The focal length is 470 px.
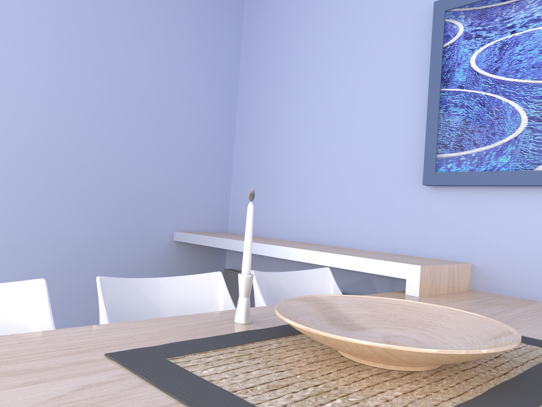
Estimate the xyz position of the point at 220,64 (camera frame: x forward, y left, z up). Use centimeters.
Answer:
(340, 36, 100)

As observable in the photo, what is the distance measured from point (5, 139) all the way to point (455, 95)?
2.28m

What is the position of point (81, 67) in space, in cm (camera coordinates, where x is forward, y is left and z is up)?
(272, 110, 79)

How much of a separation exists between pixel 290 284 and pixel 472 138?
106cm

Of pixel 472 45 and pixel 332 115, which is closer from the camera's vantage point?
pixel 472 45

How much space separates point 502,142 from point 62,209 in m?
2.30

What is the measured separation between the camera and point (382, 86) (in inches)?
101

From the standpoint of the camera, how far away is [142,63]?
2980mm

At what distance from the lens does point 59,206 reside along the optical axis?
266cm

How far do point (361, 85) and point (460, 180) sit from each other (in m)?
0.86

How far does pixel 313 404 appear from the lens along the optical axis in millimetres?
707

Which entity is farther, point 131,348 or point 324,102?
point 324,102

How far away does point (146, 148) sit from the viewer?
3017mm

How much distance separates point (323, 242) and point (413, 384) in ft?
6.52

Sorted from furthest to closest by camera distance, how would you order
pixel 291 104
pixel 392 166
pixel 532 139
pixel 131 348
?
pixel 291 104, pixel 392 166, pixel 532 139, pixel 131 348

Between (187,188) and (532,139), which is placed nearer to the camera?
(532,139)

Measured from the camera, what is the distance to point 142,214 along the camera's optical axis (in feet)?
9.88

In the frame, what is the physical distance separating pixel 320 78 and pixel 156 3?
1.17m

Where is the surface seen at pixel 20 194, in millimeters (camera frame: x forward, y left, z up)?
(2523, 1344, 47)

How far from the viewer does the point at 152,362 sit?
2.76 ft

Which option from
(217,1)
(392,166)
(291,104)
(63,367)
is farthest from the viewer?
(217,1)

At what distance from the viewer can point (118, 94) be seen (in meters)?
2.88

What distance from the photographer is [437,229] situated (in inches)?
90.0
